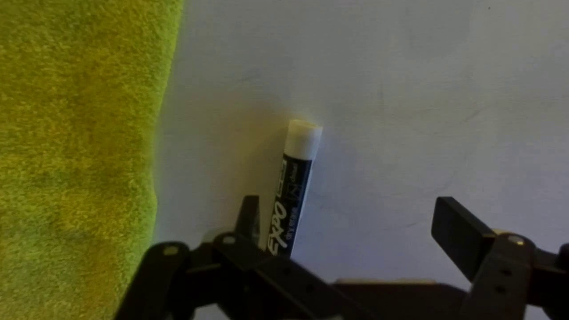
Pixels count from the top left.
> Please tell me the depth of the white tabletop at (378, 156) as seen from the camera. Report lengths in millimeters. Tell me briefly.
The camera is 191 mm from the white tabletop at (378, 156).
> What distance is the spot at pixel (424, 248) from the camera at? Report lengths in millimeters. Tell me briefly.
The spot at pixel (424, 248) sits about 216 mm away.
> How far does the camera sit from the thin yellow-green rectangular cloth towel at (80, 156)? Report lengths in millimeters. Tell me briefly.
Depth: 167 mm.
